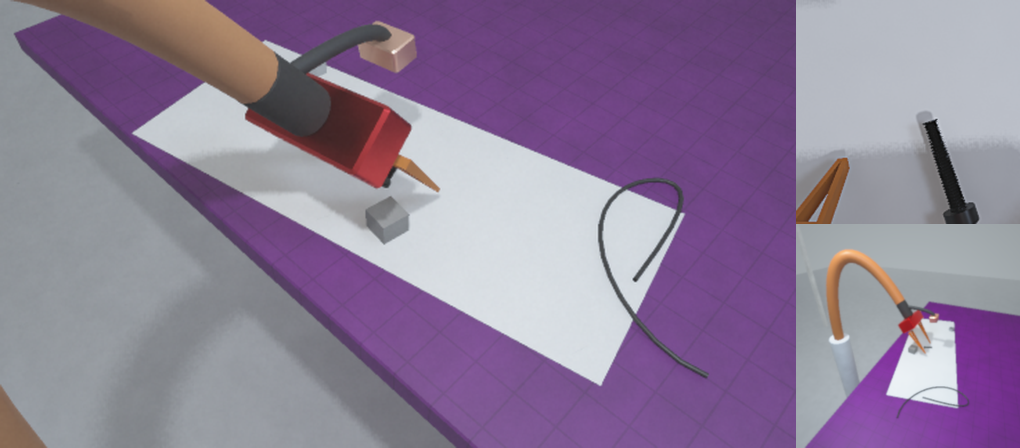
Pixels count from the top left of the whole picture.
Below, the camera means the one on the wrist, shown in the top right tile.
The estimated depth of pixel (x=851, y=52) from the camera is 13.2 cm.
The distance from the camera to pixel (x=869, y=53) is 13.2 cm.
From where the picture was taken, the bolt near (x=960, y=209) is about 12.1 cm away.
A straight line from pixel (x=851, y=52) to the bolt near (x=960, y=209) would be 6.7 cm long.
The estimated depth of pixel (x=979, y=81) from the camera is 13.2 cm.
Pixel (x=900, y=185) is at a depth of 13.0 cm.
